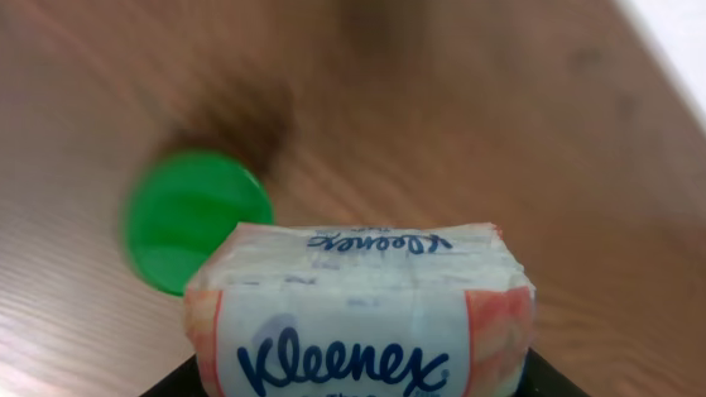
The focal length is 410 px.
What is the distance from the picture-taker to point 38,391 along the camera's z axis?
0.234 meters

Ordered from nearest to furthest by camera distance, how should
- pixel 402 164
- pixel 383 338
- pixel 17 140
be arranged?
pixel 383 338 < pixel 17 140 < pixel 402 164

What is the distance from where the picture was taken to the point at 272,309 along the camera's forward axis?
6.2 cm

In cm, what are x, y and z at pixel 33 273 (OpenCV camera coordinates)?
(-17.4, 4.1, 22.6)

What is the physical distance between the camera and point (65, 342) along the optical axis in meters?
0.236

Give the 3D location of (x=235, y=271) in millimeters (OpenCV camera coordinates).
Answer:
(-19, 12, 67)

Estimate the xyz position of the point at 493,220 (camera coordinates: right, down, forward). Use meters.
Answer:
(0.124, 0.019, 0.359)

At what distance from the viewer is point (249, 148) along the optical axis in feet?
0.871

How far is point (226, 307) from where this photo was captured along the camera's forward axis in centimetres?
6.2

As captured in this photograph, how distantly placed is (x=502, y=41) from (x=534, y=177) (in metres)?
0.126

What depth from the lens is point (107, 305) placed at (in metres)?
0.243

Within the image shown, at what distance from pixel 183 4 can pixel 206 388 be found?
0.782ft

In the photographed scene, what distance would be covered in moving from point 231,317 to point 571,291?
437 mm

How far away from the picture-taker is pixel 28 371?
0.231 meters

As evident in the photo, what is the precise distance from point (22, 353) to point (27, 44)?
166 millimetres

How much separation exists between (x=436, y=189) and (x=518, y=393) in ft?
0.878

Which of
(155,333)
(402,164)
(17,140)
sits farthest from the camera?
(402,164)

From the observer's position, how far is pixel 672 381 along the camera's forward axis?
529 millimetres

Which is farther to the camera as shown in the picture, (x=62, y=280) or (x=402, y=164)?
(x=402, y=164)

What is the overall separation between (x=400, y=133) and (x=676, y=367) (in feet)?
1.720

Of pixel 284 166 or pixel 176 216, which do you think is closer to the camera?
pixel 176 216

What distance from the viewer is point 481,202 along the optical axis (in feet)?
1.151

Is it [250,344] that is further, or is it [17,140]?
[17,140]
